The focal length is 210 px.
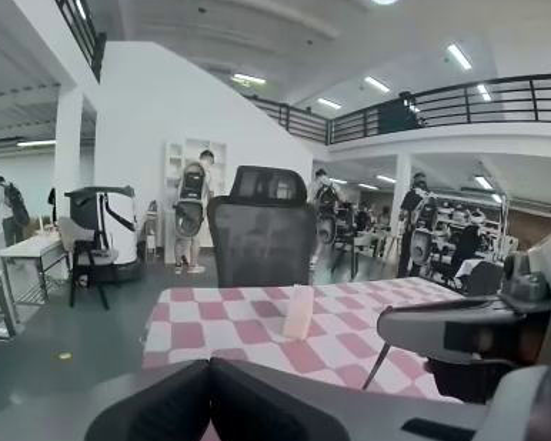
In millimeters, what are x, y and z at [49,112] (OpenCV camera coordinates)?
(-3995, -2337, 2503)

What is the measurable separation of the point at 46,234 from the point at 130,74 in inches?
111.76

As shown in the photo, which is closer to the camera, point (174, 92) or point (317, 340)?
point (317, 340)

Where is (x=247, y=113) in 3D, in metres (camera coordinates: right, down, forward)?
(-0.421, -1.949, 3.822)

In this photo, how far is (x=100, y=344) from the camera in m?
1.008

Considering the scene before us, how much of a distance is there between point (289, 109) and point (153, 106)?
4090 millimetres

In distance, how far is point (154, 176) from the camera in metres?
3.069

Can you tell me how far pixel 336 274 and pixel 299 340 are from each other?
3.409 meters

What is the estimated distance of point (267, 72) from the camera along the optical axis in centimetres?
769.9

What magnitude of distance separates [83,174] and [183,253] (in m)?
3.926

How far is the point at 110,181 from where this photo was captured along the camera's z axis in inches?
107.74

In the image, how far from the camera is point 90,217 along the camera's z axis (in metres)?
1.645

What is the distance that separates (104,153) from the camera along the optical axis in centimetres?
265.4

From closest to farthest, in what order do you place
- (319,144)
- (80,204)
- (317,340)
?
1. (317,340)
2. (80,204)
3. (319,144)

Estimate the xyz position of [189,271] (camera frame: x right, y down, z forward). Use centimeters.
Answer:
(-110.0, 66.3, 259.2)

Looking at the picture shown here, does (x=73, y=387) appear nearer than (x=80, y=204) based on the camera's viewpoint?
Yes

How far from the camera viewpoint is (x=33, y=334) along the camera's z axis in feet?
2.659

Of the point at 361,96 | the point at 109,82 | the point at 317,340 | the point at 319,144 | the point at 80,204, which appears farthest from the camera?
the point at 361,96

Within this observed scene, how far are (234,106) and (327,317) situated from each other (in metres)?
3.958

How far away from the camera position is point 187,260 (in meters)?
2.627

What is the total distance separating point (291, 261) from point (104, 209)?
6.356 ft

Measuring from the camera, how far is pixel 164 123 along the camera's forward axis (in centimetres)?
307.0

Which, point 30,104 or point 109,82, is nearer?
point 30,104
